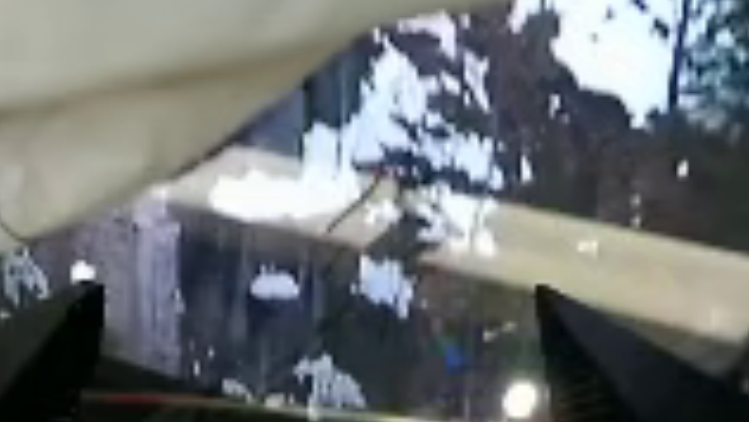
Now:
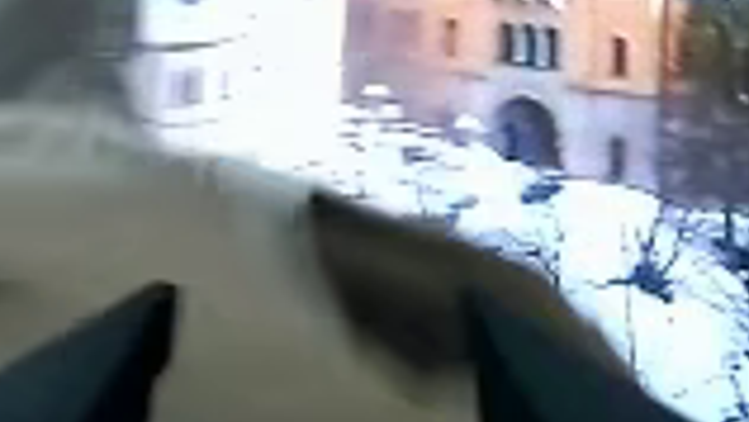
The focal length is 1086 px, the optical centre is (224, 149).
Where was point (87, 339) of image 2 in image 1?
on the gripper
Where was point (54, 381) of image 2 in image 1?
on the gripper
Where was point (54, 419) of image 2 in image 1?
on the gripper
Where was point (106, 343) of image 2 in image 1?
on the gripper
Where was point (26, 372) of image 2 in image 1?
on the gripper
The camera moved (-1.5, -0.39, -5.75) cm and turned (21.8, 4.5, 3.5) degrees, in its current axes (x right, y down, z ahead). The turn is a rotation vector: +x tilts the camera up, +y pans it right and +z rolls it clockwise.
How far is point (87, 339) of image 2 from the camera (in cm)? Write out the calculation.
In image 1: it moves with the camera, so can't triangulate
Depth by eye ~ 14.1 cm
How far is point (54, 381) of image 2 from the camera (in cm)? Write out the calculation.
In image 1: it moves with the camera, so can't triangulate
Depth by eye ~ 12.7 cm
